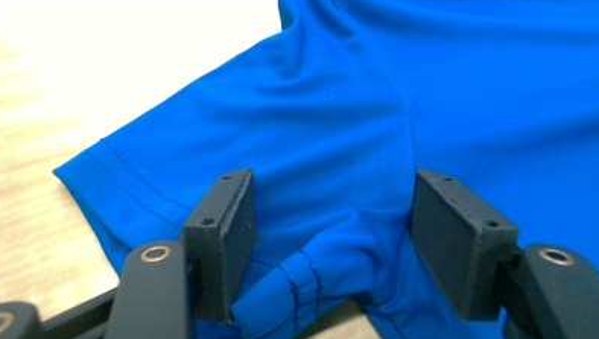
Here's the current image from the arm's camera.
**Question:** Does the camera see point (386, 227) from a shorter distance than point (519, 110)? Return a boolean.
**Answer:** true

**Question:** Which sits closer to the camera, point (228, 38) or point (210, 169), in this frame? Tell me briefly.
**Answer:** Point (210, 169) is closer to the camera.

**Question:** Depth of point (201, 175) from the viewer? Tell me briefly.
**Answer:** Its depth is about 4.3 inches.

